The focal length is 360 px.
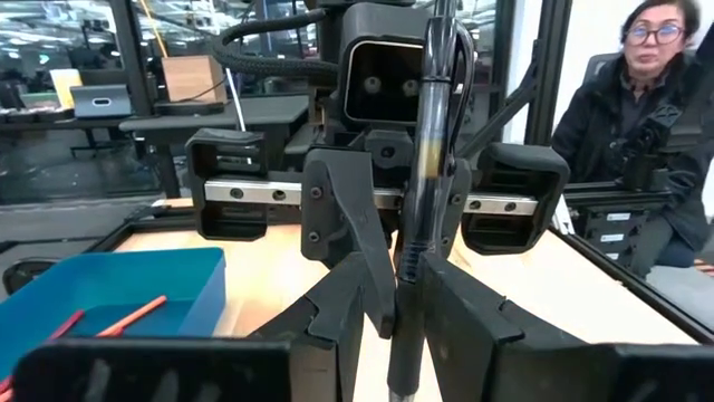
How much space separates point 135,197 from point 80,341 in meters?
3.77

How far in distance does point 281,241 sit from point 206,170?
0.43m

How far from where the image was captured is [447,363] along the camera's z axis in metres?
0.08

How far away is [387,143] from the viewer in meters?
0.18

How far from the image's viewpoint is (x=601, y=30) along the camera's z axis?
5.177ft

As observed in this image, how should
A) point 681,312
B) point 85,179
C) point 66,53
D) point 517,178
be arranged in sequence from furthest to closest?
1. point 85,179
2. point 66,53
3. point 681,312
4. point 517,178

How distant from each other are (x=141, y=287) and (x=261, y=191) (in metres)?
0.35

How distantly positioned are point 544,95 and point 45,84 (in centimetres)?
238.4

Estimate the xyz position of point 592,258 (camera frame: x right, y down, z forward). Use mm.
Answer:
(331, 77, 510)

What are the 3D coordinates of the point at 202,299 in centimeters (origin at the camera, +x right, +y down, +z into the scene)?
(-15.0, 9.1, 34.3)

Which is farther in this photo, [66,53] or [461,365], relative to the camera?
[66,53]

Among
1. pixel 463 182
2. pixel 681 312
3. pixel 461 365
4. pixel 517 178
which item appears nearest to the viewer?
pixel 461 365

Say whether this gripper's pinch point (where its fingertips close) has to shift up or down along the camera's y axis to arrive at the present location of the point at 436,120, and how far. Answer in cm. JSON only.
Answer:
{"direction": "up", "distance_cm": 4.6}

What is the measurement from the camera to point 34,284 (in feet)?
1.20

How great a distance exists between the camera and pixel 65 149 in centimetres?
326.9

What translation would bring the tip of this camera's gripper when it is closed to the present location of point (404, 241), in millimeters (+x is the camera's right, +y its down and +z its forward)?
(5, -6, 15)

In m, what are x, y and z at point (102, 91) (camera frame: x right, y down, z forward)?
(-1.136, -0.499, 1.572)

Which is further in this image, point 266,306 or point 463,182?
point 266,306

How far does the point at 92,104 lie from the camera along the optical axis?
5.161 feet

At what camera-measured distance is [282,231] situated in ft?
2.05

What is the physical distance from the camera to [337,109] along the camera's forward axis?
184mm

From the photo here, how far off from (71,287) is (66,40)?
342.6 centimetres

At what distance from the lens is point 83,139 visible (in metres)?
3.33

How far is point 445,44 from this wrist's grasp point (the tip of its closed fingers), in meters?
0.07

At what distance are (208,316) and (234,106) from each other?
875 mm

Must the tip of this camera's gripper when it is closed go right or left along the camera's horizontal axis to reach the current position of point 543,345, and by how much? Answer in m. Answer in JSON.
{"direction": "right", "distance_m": 0.018}

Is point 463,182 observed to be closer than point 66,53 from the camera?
Yes
